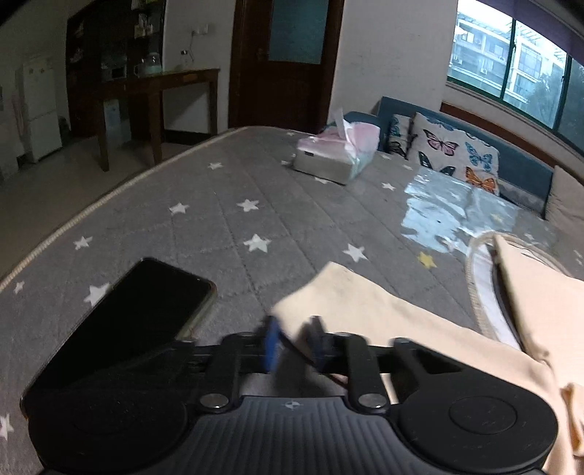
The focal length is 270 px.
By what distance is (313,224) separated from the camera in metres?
0.28

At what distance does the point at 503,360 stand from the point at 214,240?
0.27m

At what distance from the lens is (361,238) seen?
0.874 ft

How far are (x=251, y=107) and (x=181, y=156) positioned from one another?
6.613 ft

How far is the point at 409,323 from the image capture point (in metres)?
0.18

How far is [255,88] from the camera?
1.96m

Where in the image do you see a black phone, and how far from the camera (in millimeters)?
(146, 311), 160 millimeters

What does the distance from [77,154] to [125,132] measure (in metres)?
0.68

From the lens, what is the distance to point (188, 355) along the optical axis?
0.264ft

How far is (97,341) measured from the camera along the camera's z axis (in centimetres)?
13.5

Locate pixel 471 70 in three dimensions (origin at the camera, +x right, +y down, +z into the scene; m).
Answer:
(1.615, -1.700, 1.627)

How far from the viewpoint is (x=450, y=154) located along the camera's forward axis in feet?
4.03

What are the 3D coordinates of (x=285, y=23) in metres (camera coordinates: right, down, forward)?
(-0.067, -1.953, 1.651)

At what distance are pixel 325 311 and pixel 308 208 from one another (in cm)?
15.0

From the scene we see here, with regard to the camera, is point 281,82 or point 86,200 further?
point 281,82

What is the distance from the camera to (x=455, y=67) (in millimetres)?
1683

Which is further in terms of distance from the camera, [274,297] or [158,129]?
[158,129]

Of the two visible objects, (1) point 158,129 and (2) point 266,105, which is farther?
(2) point 266,105

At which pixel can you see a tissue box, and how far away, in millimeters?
(335, 158), 338 millimeters
